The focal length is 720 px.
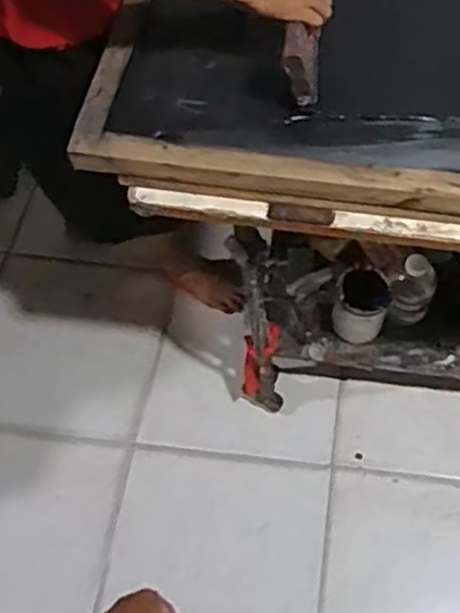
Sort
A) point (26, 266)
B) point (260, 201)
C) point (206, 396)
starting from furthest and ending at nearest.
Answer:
point (26, 266)
point (206, 396)
point (260, 201)

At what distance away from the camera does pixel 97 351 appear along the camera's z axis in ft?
5.553

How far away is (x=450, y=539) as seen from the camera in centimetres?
141.9

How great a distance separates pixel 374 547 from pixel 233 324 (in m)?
0.556

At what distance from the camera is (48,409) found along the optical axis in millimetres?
1657

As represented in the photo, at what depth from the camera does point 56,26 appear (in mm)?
1005

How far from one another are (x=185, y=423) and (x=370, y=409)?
390mm

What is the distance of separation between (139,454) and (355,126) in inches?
35.84

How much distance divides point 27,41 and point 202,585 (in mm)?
1005

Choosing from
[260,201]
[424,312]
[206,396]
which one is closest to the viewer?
[260,201]

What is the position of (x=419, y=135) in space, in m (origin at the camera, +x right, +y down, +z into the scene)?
(0.255, -0.231, 0.936)

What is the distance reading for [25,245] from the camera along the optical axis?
1.811 meters

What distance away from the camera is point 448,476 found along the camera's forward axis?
58.67 inches

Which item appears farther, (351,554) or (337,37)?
(351,554)

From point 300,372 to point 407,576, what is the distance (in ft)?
1.509

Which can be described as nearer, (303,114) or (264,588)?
(303,114)

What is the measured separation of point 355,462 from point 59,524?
2.030 ft

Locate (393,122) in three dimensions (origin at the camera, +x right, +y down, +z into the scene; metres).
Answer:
(0.222, -0.251, 0.948)

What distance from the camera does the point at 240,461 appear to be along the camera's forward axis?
154.8 cm

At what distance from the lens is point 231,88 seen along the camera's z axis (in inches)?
38.75

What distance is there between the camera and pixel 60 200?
177.3 centimetres

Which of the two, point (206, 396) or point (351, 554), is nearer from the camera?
point (351, 554)

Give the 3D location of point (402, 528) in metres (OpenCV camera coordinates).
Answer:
(0.336, 0.422, 1.430)
